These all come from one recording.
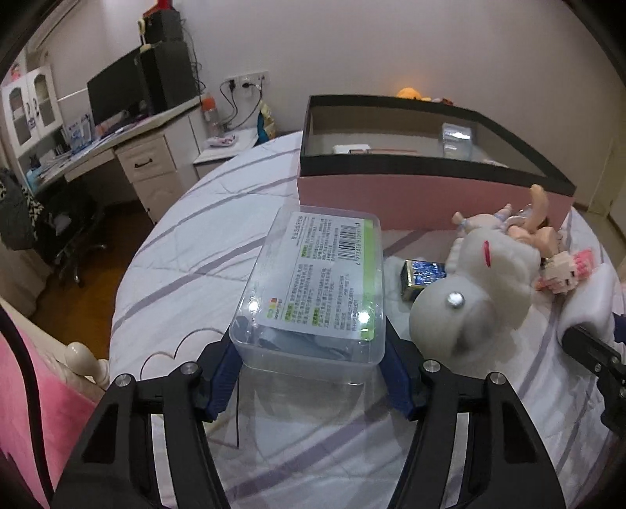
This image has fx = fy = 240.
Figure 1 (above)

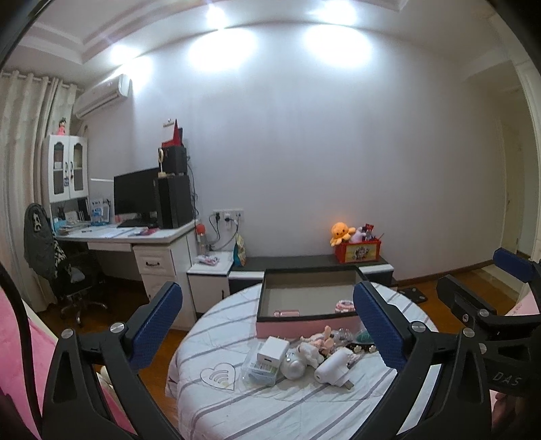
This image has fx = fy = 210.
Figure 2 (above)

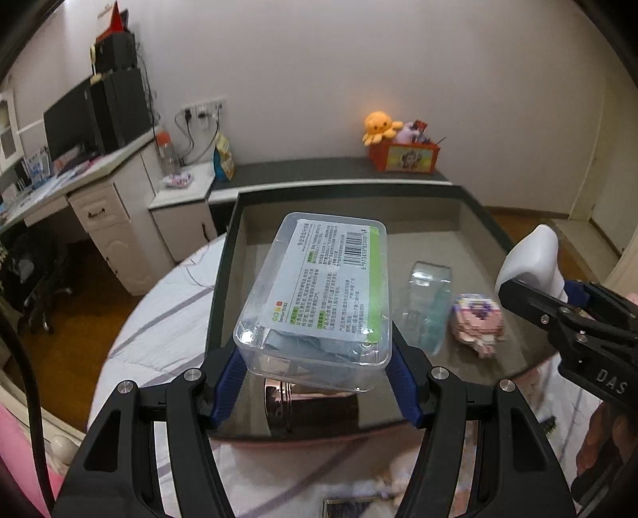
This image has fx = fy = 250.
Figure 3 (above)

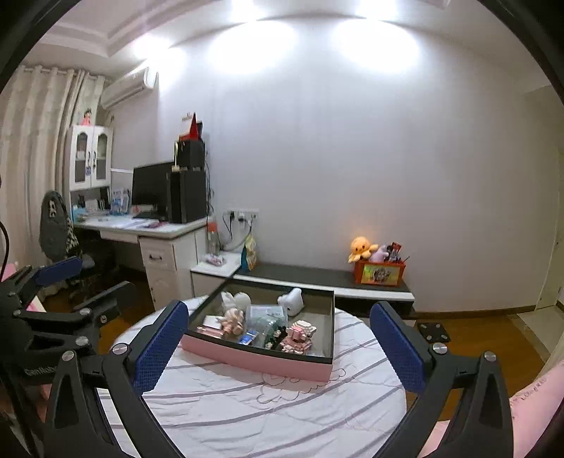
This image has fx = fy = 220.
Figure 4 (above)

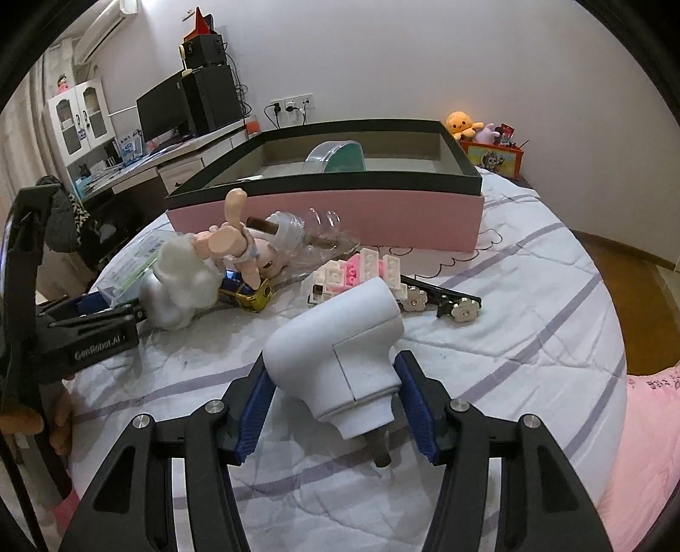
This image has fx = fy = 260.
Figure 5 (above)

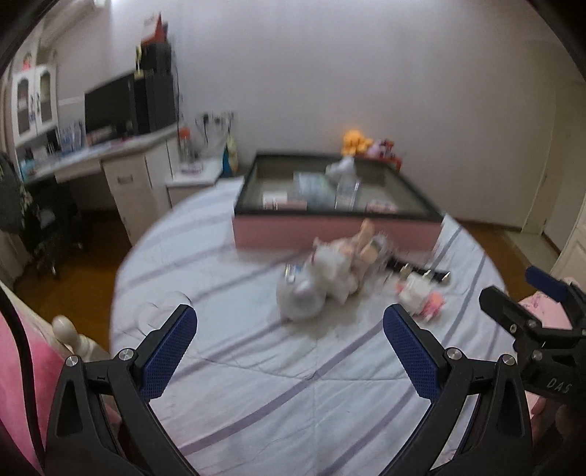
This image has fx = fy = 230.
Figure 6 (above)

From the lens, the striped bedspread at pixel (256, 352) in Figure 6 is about 16.6cm away.
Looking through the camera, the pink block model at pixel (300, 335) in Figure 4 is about 35.9cm away.
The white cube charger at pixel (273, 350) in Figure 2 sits 29.0cm from the camera.
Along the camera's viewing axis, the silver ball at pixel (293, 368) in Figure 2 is 26.7cm out.
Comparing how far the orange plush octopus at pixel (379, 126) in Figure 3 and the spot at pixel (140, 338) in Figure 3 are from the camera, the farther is the orange plush octopus at pixel (379, 126) in Figure 3.
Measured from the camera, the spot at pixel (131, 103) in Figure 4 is 159.8cm away.
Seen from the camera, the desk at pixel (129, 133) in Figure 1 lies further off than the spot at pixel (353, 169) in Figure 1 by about 57.9cm.
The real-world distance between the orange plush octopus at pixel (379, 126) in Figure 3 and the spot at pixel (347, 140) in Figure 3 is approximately 23.6cm.
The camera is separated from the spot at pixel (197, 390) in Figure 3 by 6.7cm.
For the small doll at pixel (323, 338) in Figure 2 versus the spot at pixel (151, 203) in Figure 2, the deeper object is the spot at pixel (151, 203) in Figure 2.
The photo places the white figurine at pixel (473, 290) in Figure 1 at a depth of 7.9cm.
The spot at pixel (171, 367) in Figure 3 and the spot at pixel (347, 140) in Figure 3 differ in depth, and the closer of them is the spot at pixel (171, 367) in Figure 3.
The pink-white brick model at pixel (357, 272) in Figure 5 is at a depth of 12.2cm.
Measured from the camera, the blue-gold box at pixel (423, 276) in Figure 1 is 12.0cm away.
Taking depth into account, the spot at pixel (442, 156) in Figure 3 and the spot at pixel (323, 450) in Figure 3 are 157.5cm apart.
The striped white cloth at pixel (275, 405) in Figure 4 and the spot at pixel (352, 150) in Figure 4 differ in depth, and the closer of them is the striped white cloth at pixel (275, 405) in Figure 4.
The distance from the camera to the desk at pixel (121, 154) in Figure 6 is 83.2cm.
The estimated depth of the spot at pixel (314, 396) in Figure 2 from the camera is 23.0cm.
